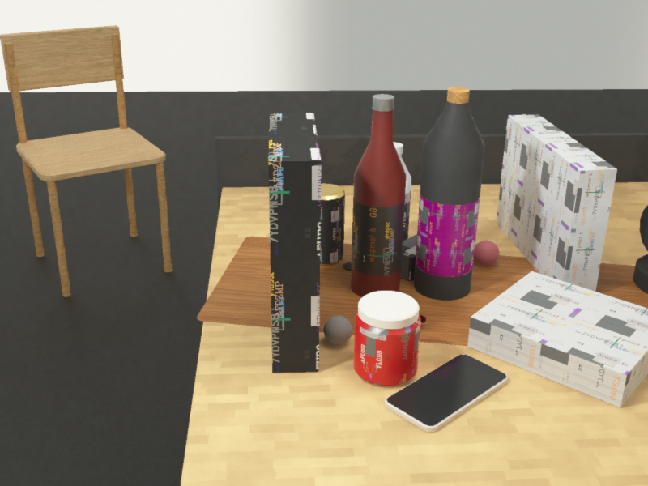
**Question:** The phone at (x=445, y=392) and the jar at (x=386, y=338): distance? Reply in plain English.
**Answer:** 100 millimeters or so.

**Question:** depth of the box at (x=554, y=200)
Reply in plain English.
**Answer:** Roughly 1199 millimeters.

**Question:** Tell me the distance from the viewpoint to the ball at (x=338, y=330). Reply in plain English.
**Answer:** Estimated at 1045 millimeters.

